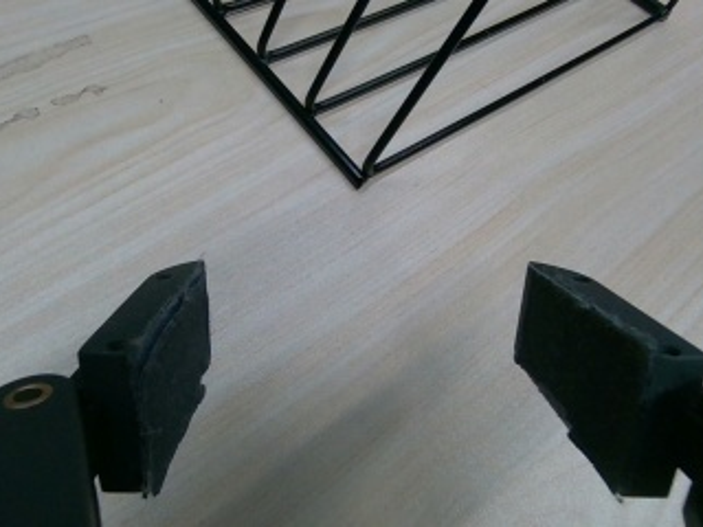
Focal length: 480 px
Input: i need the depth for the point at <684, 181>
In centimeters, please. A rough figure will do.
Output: 19 centimeters
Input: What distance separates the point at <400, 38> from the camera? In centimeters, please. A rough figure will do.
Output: 20 centimeters
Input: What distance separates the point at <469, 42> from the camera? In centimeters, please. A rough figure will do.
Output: 21 centimeters
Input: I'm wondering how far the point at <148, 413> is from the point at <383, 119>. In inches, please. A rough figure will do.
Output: 6 inches
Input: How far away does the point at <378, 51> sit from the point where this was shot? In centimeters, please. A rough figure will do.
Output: 20 centimeters
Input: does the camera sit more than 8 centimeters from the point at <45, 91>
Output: Yes
